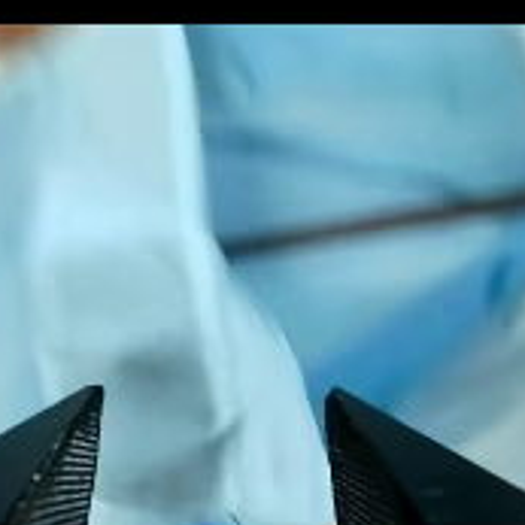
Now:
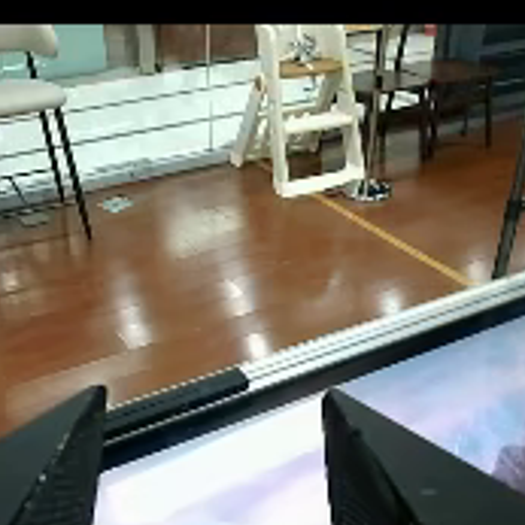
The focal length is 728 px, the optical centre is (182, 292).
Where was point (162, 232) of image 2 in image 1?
out of view
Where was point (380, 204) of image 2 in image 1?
out of view
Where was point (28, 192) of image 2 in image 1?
out of view
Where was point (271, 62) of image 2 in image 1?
out of view
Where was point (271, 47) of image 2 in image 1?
out of view
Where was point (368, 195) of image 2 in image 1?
out of view
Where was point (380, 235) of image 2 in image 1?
out of view
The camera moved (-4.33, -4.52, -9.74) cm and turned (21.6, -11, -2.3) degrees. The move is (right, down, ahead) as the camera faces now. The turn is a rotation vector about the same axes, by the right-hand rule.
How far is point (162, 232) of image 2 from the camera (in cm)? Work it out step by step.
Match in image 1: out of view, so can't triangulate
Depth ≈ 280.4 cm
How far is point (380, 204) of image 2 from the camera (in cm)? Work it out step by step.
Match in image 1: out of view, so can't triangulate
Depth ≈ 302.1 cm
